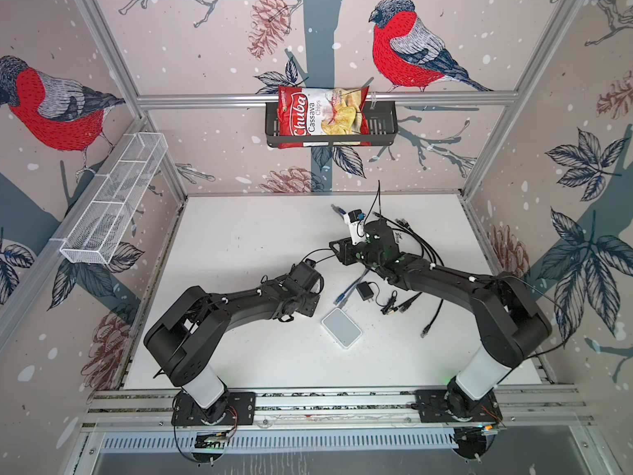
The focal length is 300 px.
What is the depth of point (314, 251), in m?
0.74
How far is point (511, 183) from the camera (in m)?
1.01
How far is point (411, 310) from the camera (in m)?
0.91
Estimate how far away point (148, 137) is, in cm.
92.2
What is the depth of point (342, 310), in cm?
90.2
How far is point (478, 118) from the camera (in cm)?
104.1
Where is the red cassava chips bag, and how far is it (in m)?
(301, 110), 0.907 m
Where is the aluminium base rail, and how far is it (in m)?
(564, 406), 0.758 m
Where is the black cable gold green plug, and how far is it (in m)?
(399, 221), 1.142 m
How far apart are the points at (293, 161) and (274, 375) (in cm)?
75.7
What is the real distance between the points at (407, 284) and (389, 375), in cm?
30.9
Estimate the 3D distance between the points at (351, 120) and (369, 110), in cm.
10.5
